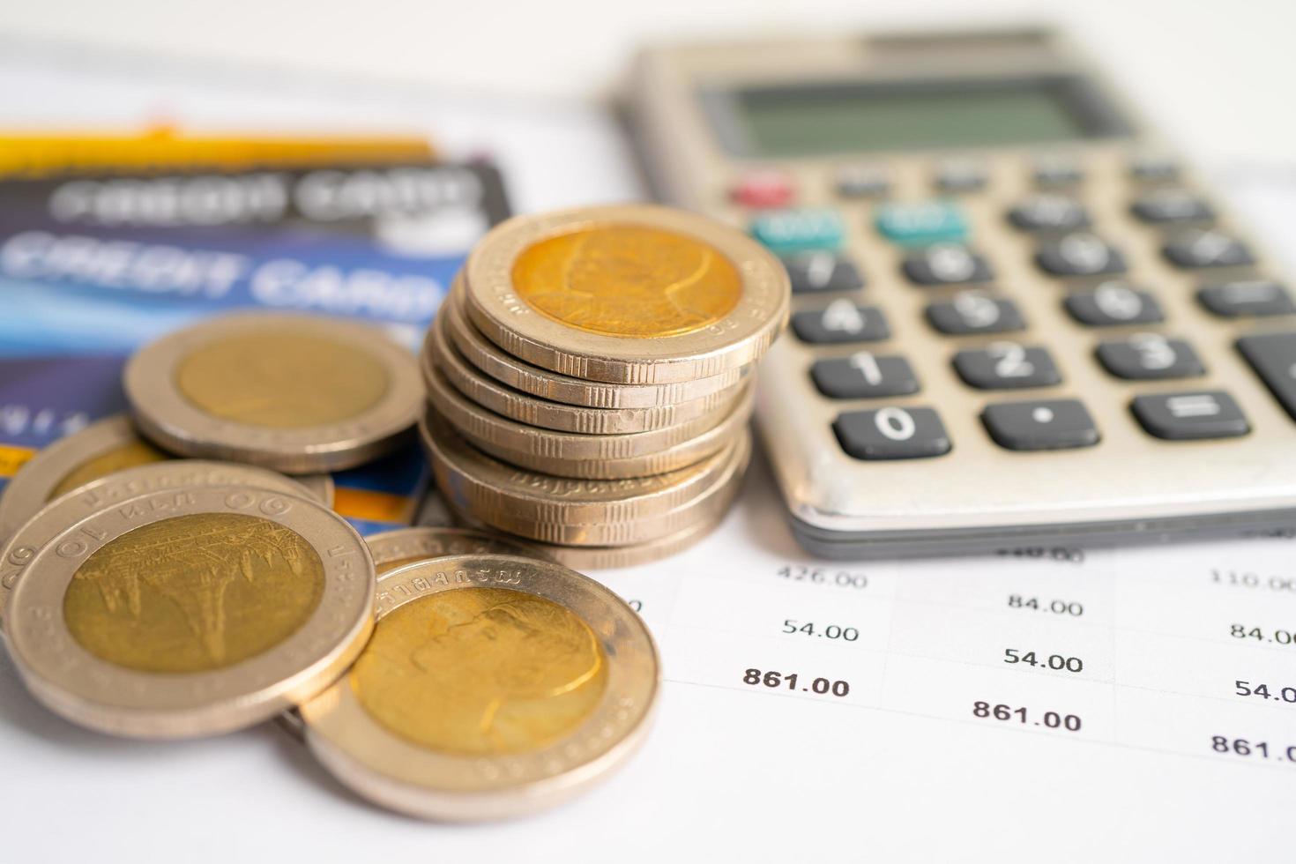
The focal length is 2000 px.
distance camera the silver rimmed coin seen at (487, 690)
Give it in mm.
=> 148mm
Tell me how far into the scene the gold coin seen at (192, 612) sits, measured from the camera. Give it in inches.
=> 5.9in
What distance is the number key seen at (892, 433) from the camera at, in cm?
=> 17.1cm
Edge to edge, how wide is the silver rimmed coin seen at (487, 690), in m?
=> 0.026m
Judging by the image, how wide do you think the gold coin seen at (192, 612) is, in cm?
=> 2.7cm
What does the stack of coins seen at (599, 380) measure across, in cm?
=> 2.8cm
